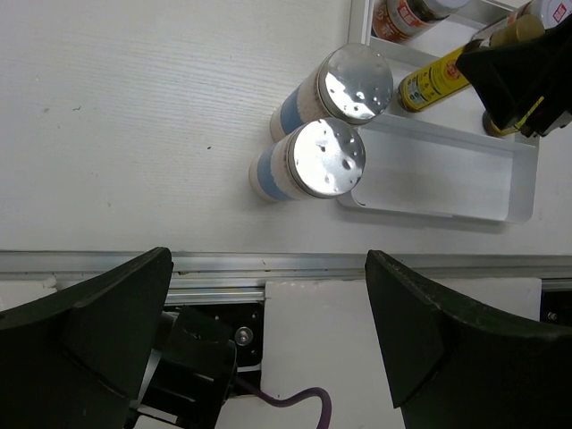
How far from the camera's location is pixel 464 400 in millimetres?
69

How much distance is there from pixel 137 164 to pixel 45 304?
289 millimetres

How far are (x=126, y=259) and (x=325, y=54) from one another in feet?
1.041

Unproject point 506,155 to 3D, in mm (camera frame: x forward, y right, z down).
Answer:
(478, 312, -87)

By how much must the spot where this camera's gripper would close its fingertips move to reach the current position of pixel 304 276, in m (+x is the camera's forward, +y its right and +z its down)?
(0.257, 0.034, 0.051)

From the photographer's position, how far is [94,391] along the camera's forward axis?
91mm

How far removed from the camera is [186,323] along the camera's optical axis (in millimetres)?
265

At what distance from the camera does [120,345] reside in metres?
0.106

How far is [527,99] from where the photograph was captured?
0.822 feet

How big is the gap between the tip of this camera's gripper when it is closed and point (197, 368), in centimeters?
13.5

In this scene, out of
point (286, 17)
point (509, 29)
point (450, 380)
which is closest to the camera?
point (450, 380)

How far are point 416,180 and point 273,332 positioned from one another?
0.837 feet

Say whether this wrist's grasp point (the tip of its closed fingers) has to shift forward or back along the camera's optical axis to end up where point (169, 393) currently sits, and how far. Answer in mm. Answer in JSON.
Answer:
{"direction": "forward", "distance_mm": 77}

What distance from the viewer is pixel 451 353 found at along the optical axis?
74mm

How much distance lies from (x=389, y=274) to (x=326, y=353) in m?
0.324

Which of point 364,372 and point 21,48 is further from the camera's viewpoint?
point 364,372

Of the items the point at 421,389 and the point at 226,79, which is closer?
the point at 421,389

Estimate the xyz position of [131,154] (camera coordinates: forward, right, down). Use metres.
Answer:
(0.351, -0.148, -0.064)

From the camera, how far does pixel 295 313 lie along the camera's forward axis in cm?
39.7

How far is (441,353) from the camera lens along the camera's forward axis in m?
0.079

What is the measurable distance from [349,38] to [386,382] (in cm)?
41.9

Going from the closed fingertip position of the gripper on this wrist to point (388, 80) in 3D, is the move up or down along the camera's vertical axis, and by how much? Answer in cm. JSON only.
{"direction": "up", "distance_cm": 11.9}

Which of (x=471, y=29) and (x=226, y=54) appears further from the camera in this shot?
(x=471, y=29)

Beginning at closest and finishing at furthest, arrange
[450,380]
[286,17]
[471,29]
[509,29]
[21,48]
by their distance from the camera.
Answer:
[450,380], [509,29], [21,48], [286,17], [471,29]

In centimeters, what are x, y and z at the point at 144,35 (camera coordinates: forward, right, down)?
(35.2, -13.7, -18.5)

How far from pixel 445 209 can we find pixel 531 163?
0.132 metres

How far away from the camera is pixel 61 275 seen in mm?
339
